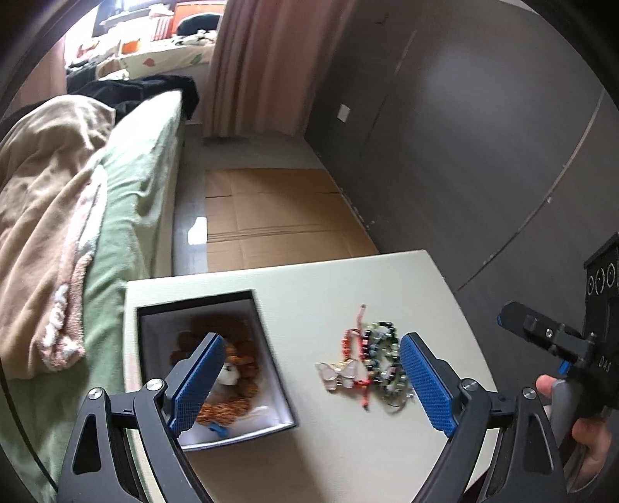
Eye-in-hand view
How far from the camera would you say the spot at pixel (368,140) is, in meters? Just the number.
0.941
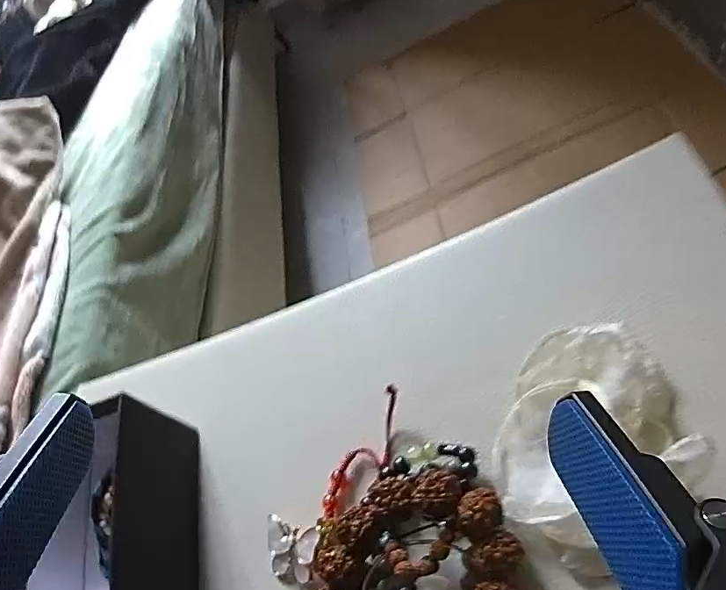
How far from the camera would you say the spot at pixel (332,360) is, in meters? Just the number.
0.278
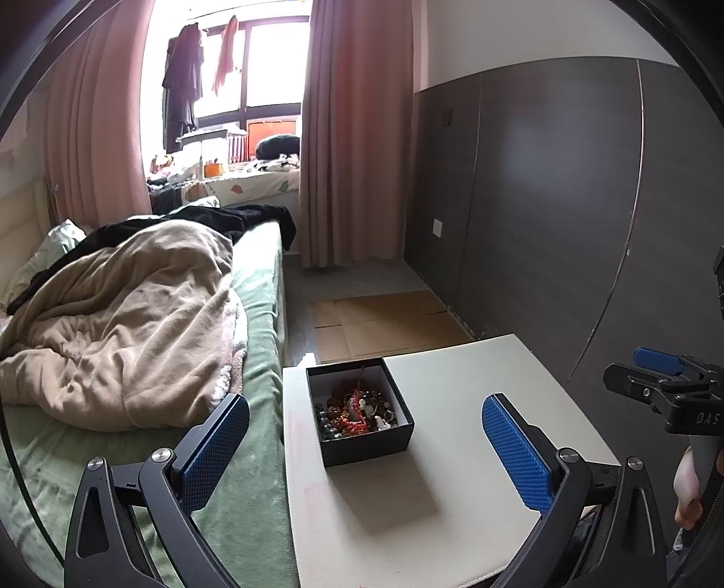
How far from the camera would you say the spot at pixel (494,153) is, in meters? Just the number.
0.870
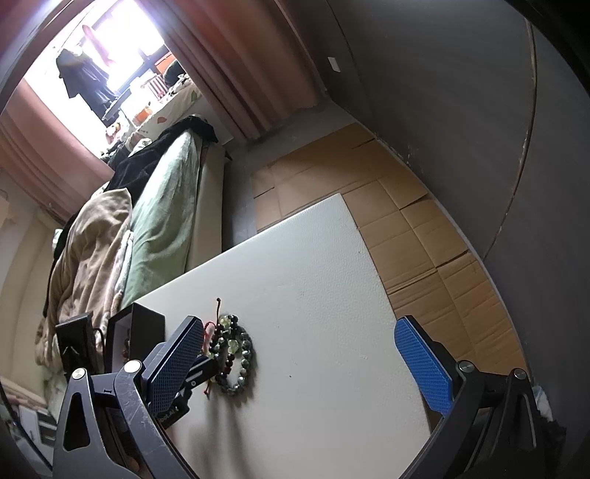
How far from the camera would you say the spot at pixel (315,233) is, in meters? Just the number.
0.243
